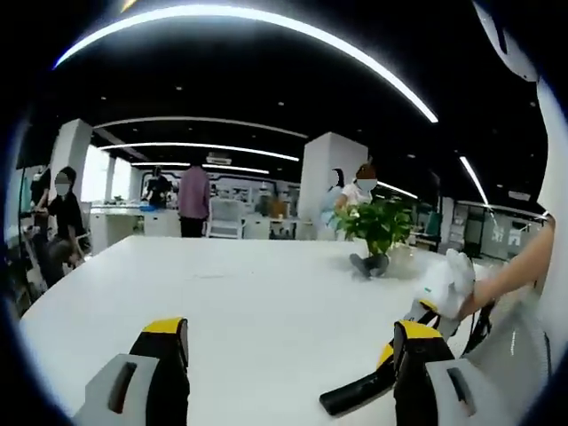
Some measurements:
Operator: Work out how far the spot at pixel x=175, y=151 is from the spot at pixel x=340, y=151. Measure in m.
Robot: approx 3.534 metres
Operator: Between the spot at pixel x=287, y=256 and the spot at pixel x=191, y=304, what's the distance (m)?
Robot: Just about 0.555 metres.
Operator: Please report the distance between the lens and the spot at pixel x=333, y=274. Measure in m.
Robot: The depth is 0.691 metres.
